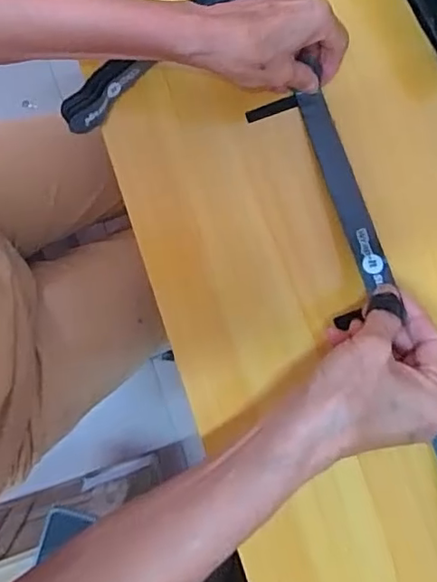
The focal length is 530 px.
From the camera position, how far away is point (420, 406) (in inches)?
12.81

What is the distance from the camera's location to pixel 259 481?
1.046 feet

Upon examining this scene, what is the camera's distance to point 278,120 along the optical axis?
1.286 feet

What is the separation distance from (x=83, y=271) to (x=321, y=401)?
26.0 centimetres

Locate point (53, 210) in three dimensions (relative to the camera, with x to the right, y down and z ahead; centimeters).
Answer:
(-14.8, -7.7, 46.9)

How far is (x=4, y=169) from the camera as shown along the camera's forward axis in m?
0.451

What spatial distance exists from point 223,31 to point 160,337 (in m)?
0.277

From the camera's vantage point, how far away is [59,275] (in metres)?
0.498

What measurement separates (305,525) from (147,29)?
0.350m

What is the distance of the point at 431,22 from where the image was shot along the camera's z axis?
0.365 meters

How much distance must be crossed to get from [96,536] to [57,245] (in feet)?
0.948

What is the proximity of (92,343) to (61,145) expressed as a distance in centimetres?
17.4

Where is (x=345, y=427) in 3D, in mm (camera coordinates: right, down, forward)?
(65, 63, 316)

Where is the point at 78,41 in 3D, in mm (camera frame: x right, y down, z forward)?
(-84, -149, 285)

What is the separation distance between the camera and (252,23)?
0.292 metres

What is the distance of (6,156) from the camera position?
0.451 metres

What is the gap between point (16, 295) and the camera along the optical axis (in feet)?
1.444
